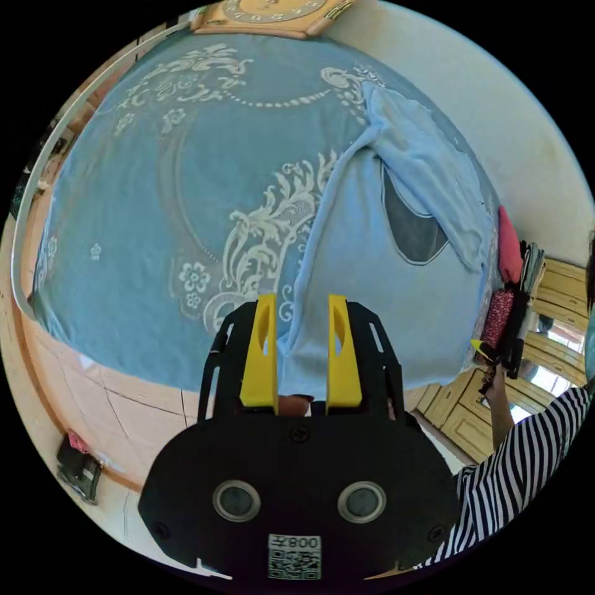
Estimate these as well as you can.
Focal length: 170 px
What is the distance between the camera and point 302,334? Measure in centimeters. About 26.5 cm from the camera.
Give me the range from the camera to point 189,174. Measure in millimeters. 168 mm from the camera.
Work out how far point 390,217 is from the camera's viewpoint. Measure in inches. Approximately 10.8 in.
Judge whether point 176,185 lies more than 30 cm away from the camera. No.
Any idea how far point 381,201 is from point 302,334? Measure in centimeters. It's about 27.0 cm.
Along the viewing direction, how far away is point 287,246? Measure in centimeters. 23.4 cm.
